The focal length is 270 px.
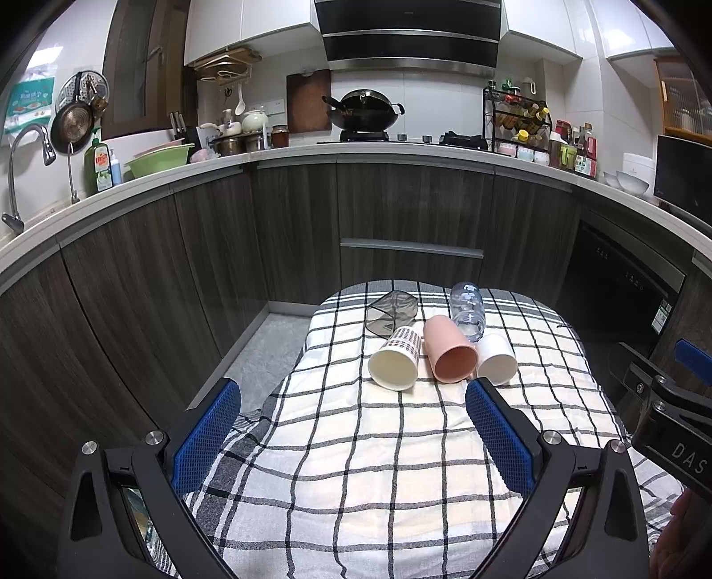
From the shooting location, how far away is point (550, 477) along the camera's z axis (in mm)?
46

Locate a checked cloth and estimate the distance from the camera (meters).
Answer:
(378,468), 0.286 meters

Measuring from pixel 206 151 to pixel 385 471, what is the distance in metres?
1.518

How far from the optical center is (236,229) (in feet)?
3.333

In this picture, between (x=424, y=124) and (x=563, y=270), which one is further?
(x=424, y=124)

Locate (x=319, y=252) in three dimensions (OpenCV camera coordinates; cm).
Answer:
(-14.4, -21.1, 116.9)

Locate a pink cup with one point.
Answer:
(450, 352)

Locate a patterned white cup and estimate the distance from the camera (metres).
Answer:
(396, 361), 0.376 metres

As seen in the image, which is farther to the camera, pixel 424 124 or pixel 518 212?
pixel 424 124

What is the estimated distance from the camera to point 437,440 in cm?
31.6

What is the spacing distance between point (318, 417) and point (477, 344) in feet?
0.900

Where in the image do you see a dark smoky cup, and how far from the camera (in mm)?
(392, 312), 490 mm

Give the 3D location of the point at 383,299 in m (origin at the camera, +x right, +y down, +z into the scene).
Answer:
(0.058, -0.003, 0.518)

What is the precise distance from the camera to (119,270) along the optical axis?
0.494 meters

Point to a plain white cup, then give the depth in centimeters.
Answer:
(496,359), 36.4 centimeters

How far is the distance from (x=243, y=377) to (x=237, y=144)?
1.301 metres

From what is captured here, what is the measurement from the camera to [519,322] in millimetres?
526

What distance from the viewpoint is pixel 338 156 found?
934 millimetres

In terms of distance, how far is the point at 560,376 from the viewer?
0.381m

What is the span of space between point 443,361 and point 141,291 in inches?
29.41

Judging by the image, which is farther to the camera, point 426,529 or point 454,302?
point 454,302

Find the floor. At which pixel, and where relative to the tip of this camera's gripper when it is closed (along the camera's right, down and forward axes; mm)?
[263,356], offset (-397, 211, 1022)

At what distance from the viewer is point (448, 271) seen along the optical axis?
3.573ft
